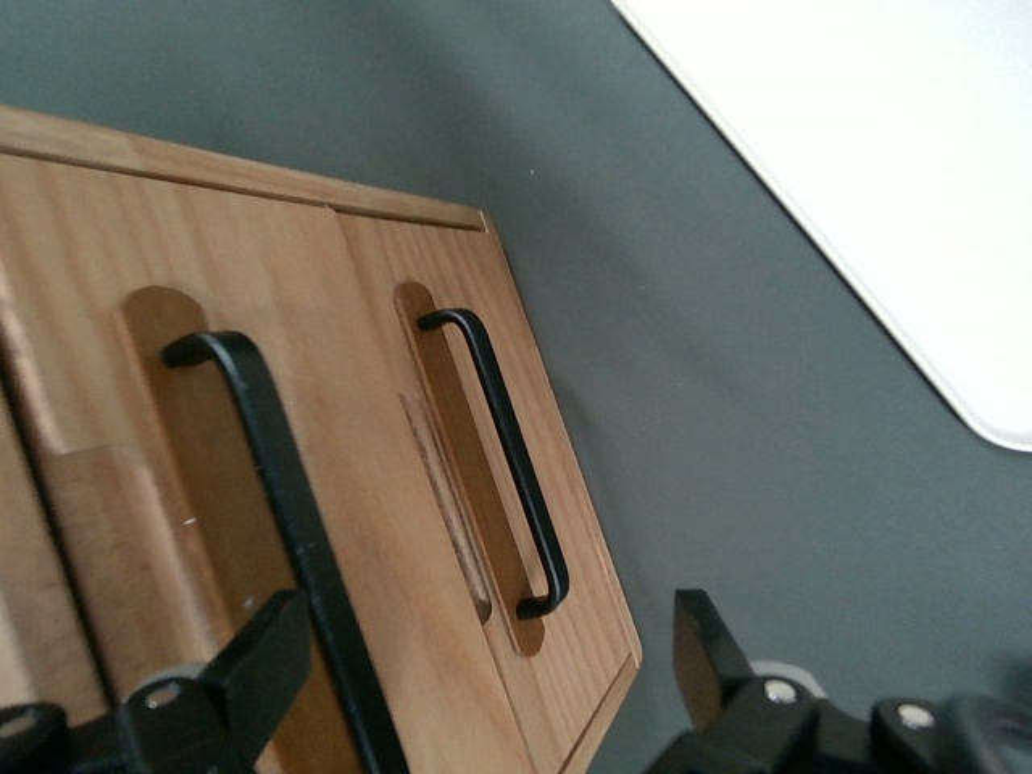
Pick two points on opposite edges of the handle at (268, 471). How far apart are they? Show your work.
Actual size ≈ 12.9 cm
Endpoints: (199, 332), (393, 724)
Size in pixels = √((393 - 199)² + (724 - 332)²) = 437 px
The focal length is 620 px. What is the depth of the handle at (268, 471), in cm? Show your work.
Distance = focal length · actual size / size in pixels = 620 · 12.9 / 437 = 18.3 cm
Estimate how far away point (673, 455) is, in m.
0.41
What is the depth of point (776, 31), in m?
0.34
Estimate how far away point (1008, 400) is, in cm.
32.2
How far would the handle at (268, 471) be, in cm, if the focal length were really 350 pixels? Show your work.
Distance = focal length · actual size / size in pixels = 350 · 12.9 / 437 = 10.3 cm
